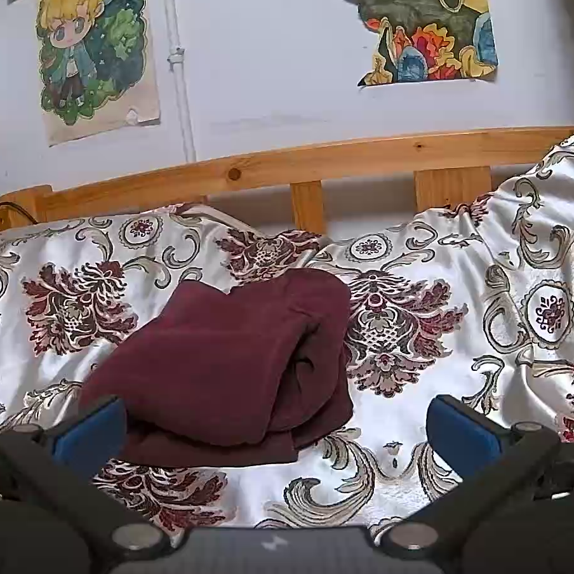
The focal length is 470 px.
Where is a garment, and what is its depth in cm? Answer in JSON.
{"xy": [233, 380], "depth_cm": 33.9}
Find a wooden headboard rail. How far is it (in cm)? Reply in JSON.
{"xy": [449, 165], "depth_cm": 65.6}
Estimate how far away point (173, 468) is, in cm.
34.5
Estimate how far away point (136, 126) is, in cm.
80.3
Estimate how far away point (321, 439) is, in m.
0.356
